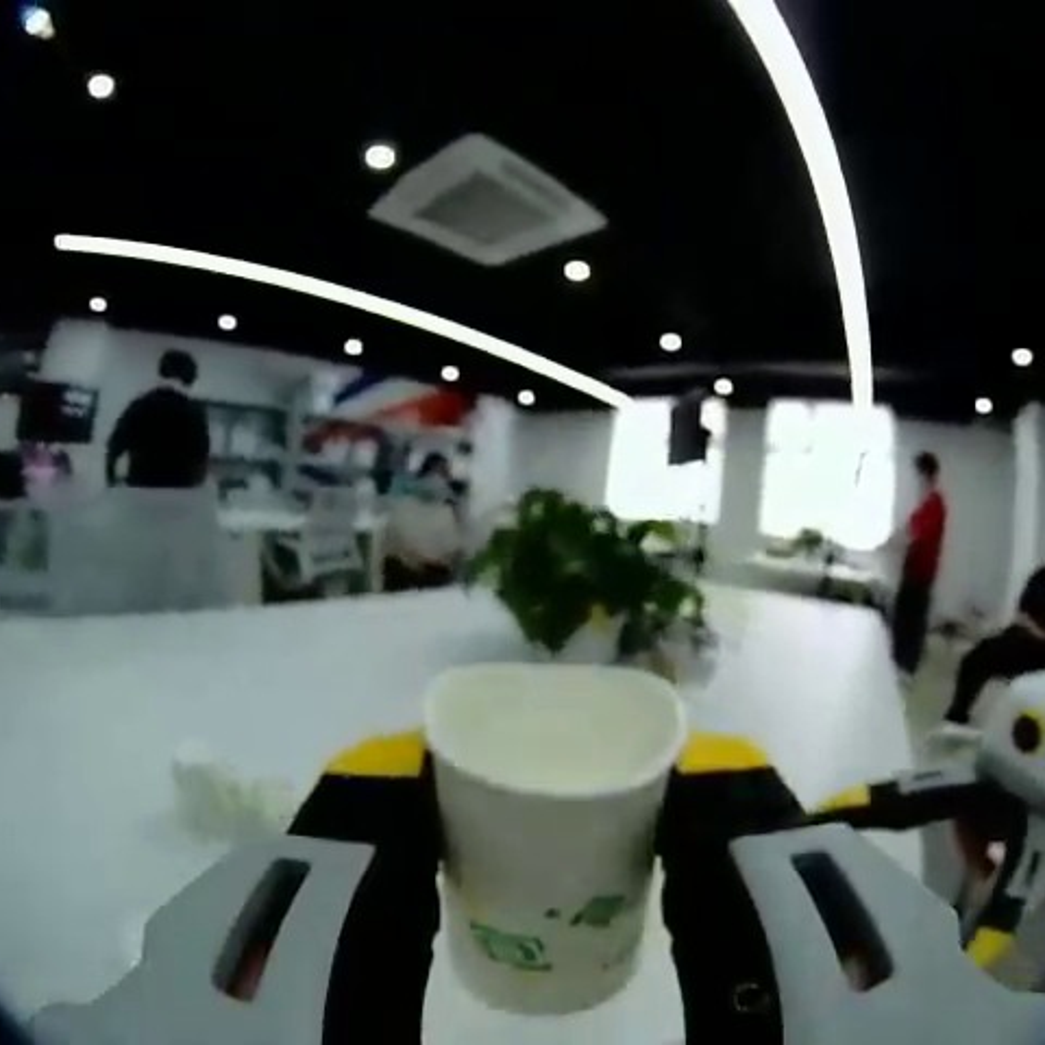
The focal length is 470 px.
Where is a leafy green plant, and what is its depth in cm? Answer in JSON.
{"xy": [567, 567], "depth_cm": 65.7}
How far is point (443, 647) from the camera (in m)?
0.845
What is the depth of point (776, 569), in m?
3.059
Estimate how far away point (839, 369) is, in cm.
380.2
